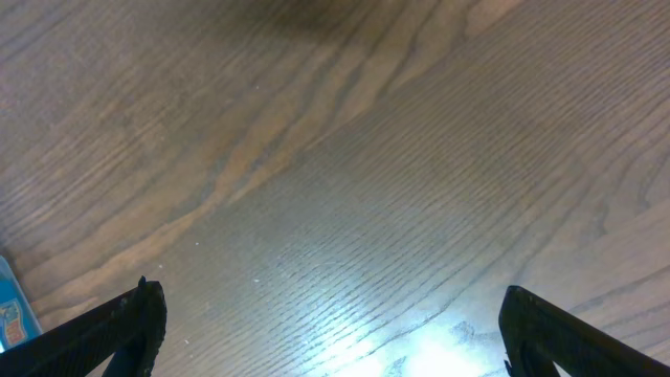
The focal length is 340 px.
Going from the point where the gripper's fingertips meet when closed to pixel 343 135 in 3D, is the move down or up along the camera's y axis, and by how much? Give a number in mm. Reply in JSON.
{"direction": "up", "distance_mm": 74}

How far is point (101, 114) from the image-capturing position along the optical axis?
0.876ft

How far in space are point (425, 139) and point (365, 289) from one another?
126 mm

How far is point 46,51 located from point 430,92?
300mm

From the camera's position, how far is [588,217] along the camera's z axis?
0.842 ft

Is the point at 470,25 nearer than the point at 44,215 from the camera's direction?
Yes

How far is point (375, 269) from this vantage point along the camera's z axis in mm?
269

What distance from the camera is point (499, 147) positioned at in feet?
0.835

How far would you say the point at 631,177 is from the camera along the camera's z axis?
0.826 ft

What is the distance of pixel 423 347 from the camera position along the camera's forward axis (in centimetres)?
27.4

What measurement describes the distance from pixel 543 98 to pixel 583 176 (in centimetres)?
6.6

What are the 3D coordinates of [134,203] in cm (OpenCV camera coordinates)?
(-16.0, 1.4, 27.3)

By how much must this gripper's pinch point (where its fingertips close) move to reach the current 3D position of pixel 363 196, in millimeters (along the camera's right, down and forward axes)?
(25, -27, 169)

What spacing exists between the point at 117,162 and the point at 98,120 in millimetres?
36

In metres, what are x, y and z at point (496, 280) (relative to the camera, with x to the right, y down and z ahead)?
(0.129, 0.073, 0.265)

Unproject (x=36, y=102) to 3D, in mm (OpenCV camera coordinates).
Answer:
(-236, -68, 268)

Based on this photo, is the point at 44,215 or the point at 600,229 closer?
the point at 600,229

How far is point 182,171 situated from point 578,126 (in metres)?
0.304

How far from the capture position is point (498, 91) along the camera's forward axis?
25.0 cm

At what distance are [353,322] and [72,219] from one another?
0.805 feet

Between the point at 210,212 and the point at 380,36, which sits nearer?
the point at 380,36

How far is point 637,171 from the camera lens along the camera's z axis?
0.824ft

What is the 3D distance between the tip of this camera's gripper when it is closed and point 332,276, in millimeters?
181

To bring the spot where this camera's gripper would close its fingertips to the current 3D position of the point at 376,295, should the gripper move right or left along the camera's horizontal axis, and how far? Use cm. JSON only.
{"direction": "right", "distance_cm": 3.6}

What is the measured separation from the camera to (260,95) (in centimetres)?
25.9
